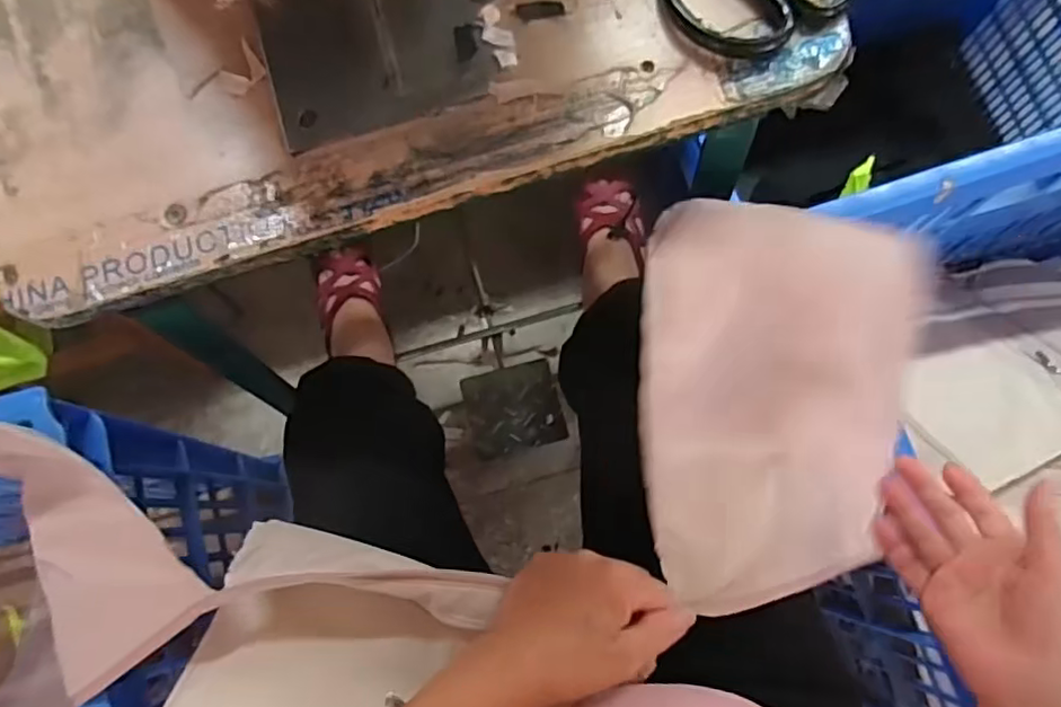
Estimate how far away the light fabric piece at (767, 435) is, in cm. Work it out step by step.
Edge pixels: (725, 201), (725, 617)
Actual span ≈ 29.9 cm
Span in the image = 617 - 201 = 416 px
Focal length ≈ 670 px
Distance from the camera = focal length · actual span / span in the image = 670 · 29.9 / 416 = 48.2 cm
